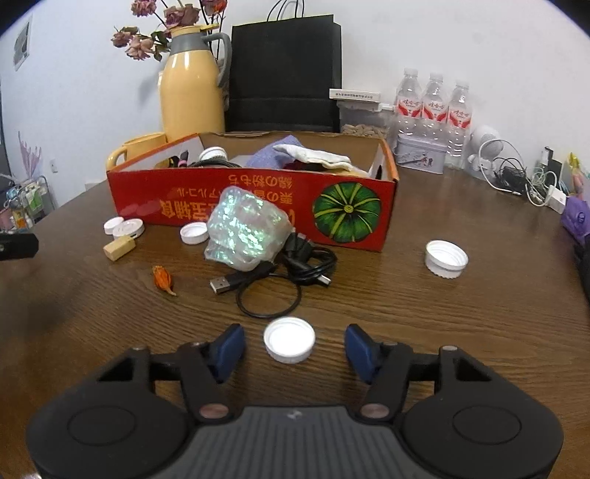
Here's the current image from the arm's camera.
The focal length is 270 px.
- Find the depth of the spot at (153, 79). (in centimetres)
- Somewhere near 66.7 cm.
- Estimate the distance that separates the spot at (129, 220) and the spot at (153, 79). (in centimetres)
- ~73.8 cm
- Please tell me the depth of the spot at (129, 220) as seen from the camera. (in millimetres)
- Estimated at 287 mm.
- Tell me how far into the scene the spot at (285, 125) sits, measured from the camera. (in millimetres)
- Maybe 559 mm.
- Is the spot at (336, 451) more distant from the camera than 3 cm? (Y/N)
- Y
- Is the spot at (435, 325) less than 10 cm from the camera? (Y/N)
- N
